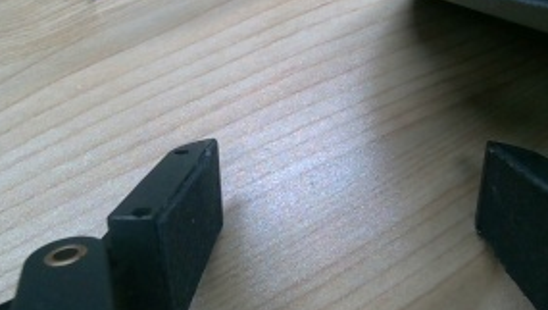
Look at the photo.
(1) What is the distance between the camera and the spot at pixel (135, 170)?
Solution: 11.7 cm
(2) Looking at this photo, what's the depth of the spot at pixel (39, 24)?
Solution: 14.6 cm
(3) Estimate the distance between the camera and the spot at pixel (170, 76).
Solution: 13.2 cm
(4) Report the depth value at the spot at pixel (450, 12).
Solution: 13.7 cm
(5) does the spot at pixel (489, 149) exceed 20 cm in distance from the camera
Return a boolean.
Solution: false
(6) Is the spot at pixel (110, 41) nearer than 10 cm to the camera or not? Return a boolean.
Solution: false
(7) In the actual world, the spot at pixel (170, 76) is how far from the spot at pixel (247, 93)?
Solution: 2.5 cm
(8) How far is it from the spot at pixel (450, 12) over to the spot at pixel (39, 24)?
Solution: 14.0 cm
